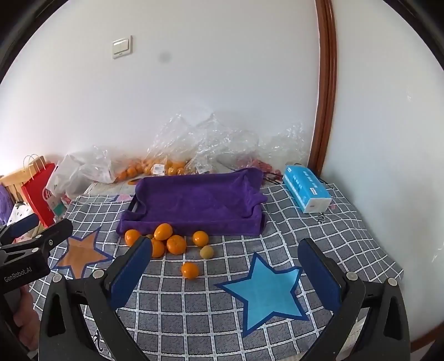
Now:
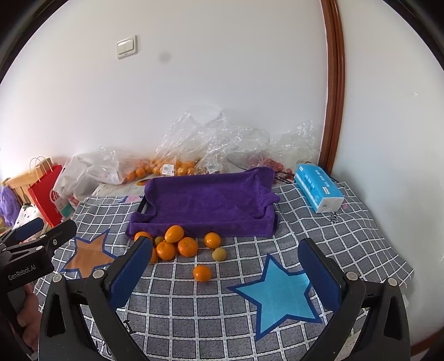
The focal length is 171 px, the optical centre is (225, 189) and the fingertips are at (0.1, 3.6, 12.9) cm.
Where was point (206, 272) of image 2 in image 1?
[194, 270]
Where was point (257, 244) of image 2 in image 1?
[244, 243]
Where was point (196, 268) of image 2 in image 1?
[184, 265]
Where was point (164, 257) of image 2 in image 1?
[153, 254]
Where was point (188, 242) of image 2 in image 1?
[176, 240]
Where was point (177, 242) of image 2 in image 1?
[166, 240]
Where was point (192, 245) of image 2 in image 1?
[181, 242]
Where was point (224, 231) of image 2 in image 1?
[212, 229]
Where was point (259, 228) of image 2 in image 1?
[247, 227]
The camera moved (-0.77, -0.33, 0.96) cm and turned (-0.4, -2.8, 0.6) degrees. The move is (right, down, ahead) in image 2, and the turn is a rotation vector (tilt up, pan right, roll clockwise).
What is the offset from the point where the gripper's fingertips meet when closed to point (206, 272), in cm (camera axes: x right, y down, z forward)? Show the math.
In image 1: (194, 270)
Lens distortion: small
Without the rotation = (194, 270) rotated by (0.4, 2.8, -0.6) degrees = (203, 268)
Parallax in y = 268 - 272 = -4 px, too small to triangulate
Estimated depth ≈ 27.3 cm
Right of the camera ≈ -3.3 cm
Down from the camera ≈ 14.6 cm
From the fingertips = (right, down, depth) - fingertips = (-3.3, 14.6, 27.3) - (0.1, 3.6, 12.9) = (-3.4, 11.0, 14.4) cm
Between the fingers? no
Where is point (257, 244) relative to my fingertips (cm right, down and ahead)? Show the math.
In image 1: (244, 243)
Lens distortion: small
Without the rotation = (244, 243) rotated by (0.4, 2.8, -0.6) degrees = (253, 242)
Parallax in x = 253 - 257 = -4 px, too small to triangulate
Estimated depth ≈ 34.5 cm
Right of the camera ≈ 6.9 cm
Down from the camera ≈ 11.8 cm
From the fingertips = (right, down, depth) - fingertips = (6.9, 11.8, 34.5) - (0.1, 3.6, 12.9) = (6.8, 8.2, 21.6) cm
Between the fingers? no
